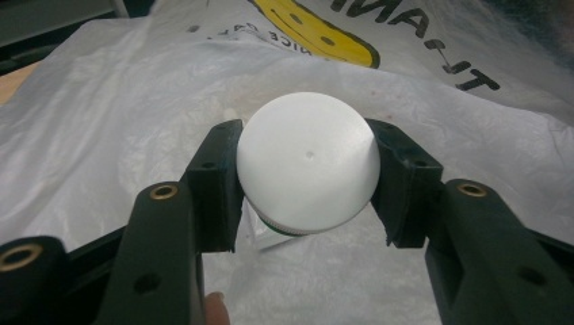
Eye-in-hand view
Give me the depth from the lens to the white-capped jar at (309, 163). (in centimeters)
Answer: 7.2
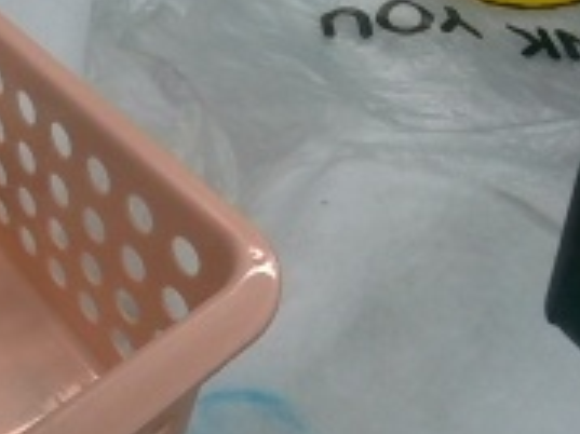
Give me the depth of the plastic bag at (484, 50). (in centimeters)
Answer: 36.4
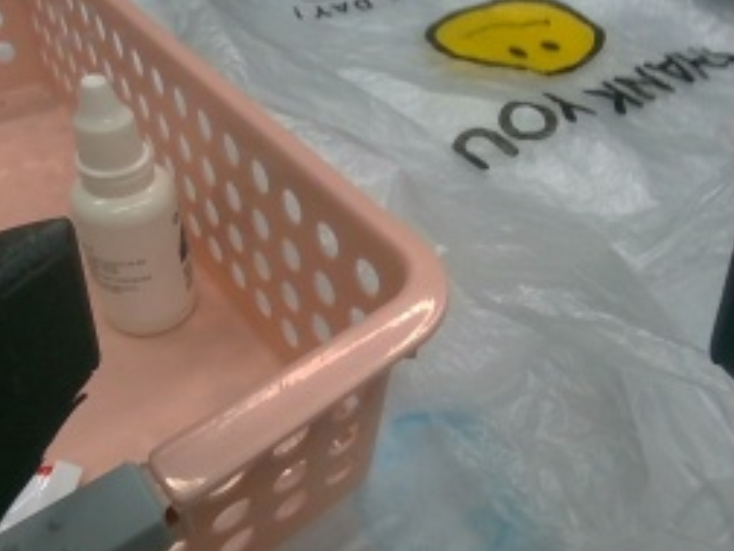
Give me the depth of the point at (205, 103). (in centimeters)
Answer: 17.6
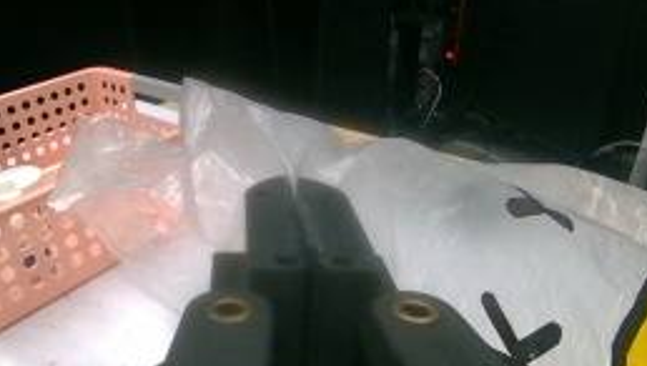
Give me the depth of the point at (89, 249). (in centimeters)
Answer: 34.8
